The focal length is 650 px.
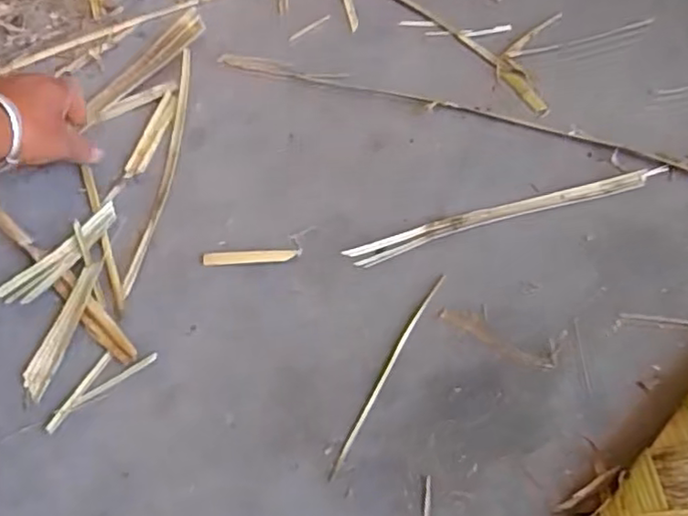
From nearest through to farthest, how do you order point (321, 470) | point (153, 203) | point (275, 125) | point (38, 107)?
1. point (321, 470)
2. point (38, 107)
3. point (153, 203)
4. point (275, 125)

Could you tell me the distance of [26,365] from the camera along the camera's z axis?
463mm

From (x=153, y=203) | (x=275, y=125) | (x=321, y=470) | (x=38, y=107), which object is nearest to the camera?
(x=321, y=470)

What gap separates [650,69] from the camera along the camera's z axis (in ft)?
2.094

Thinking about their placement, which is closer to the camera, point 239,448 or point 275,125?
point 239,448

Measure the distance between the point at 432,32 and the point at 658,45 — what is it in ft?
0.752

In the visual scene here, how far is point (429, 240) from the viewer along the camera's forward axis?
1.703 ft

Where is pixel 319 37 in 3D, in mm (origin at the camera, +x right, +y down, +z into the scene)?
(-25, -229, 676)

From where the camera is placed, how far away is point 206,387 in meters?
0.455

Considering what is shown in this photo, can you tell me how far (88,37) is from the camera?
0.671m

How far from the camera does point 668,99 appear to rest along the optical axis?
0.617 metres

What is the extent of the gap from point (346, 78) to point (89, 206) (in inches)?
10.58

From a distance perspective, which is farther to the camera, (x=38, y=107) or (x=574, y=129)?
(x=574, y=129)

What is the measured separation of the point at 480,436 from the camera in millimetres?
434

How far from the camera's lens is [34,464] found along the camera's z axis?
42.4cm

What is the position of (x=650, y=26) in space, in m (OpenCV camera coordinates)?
(0.322, -0.243, 0.681)

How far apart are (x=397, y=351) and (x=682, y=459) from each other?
190 mm

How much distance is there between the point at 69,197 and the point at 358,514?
355 mm

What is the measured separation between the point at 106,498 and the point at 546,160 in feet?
1.428

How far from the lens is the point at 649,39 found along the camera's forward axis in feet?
2.195

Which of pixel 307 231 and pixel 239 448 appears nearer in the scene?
pixel 239 448

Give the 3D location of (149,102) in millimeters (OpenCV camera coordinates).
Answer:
(-186, -149, 621)

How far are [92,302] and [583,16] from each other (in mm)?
565
